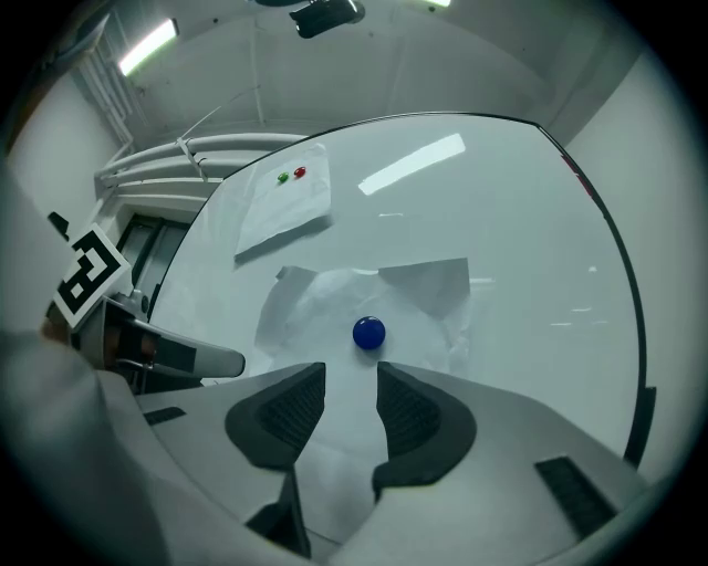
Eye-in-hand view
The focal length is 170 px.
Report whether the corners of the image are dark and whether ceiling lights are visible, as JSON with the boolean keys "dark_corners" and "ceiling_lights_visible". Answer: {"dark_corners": true, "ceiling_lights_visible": true}
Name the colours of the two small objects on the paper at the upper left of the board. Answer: Green and red
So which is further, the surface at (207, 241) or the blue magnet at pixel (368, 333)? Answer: the surface at (207, 241)
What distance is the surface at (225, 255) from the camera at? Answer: ~294 millimeters
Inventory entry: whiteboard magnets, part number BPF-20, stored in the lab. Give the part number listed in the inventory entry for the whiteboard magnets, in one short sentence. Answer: The part number listed is BPF-20.
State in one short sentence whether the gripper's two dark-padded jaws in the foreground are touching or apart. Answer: The two jaws are apart, with a gap between them.
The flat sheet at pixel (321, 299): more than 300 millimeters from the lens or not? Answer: no
